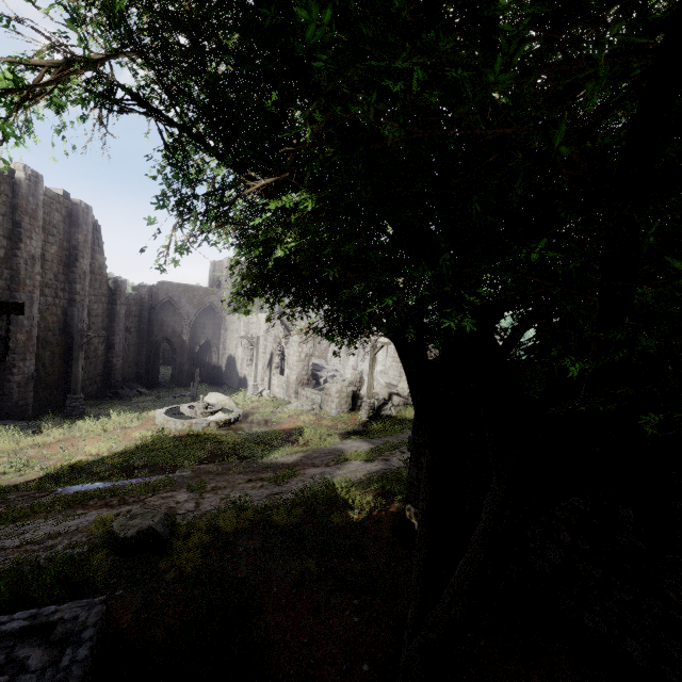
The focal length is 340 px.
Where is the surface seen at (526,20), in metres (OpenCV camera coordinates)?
(0.67, -1.16, 1.23)

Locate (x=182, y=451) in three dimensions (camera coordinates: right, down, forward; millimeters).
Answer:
(-6290, 4384, 13555)

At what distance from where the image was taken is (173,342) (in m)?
32.9

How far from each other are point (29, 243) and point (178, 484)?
14849 mm

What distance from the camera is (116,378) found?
26.2 meters

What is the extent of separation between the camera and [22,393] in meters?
16.9

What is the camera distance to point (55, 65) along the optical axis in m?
2.38

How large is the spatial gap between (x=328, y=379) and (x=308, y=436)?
1738cm

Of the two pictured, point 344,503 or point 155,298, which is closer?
point 344,503

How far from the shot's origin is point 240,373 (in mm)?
31984

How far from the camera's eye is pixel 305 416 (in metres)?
19.6

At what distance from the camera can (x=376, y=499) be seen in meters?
10.5

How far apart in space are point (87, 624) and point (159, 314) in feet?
101

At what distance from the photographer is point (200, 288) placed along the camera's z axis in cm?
3409

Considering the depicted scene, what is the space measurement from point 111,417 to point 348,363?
2628cm

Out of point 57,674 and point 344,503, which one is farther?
point 344,503

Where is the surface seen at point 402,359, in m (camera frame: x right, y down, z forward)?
(0.91, 0.28, 5.04)

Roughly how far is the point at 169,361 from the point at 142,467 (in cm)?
4624

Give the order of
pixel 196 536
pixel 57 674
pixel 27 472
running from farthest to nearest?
1. pixel 27 472
2. pixel 196 536
3. pixel 57 674

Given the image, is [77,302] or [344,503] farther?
[77,302]

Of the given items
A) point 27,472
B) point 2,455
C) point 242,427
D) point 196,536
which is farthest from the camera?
point 242,427

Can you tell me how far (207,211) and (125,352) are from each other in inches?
1196

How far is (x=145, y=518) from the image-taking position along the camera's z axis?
28.3 ft
